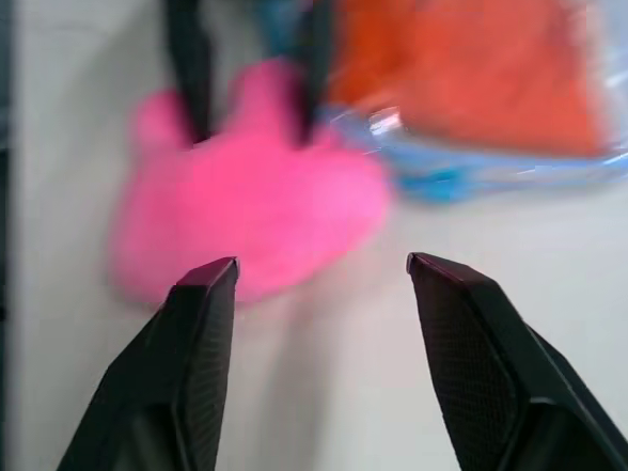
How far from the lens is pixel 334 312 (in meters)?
0.143

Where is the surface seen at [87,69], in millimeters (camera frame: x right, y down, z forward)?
(-98, -71, 178)

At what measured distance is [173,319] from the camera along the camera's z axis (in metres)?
0.069

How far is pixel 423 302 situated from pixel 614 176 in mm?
152

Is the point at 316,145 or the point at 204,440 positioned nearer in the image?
the point at 204,440

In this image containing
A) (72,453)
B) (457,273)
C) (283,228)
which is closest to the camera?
(72,453)

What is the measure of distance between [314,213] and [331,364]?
1.94 inches

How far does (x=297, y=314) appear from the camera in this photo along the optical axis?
0.463 feet

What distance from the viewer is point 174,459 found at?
61mm

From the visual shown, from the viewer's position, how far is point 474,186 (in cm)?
17.3

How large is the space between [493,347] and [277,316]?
0.086m

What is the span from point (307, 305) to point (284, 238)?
0.026 metres

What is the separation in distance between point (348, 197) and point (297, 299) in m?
0.039

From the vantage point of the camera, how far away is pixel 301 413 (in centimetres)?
13.0

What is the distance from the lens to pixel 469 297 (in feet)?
0.238

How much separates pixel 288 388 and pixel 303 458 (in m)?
0.020

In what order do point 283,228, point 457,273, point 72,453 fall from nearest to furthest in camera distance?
point 72,453, point 457,273, point 283,228

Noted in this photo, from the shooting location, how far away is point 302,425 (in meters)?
0.128

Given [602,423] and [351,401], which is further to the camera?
[351,401]

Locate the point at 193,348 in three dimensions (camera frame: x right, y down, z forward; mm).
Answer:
(-19, 17, 65)

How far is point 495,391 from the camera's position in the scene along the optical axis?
0.207 ft

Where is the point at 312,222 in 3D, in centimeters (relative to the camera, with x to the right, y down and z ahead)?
(-0.1, -0.4, 13.4)

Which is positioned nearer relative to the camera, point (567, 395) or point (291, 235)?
point (567, 395)
